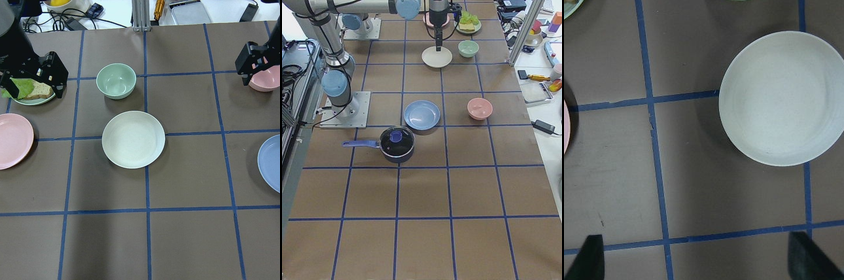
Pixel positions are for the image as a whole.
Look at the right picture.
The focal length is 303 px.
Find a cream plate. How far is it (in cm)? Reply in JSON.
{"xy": [786, 98], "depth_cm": 47.3}
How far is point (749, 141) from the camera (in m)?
0.47
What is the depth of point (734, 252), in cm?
51.9
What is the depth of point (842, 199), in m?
0.51
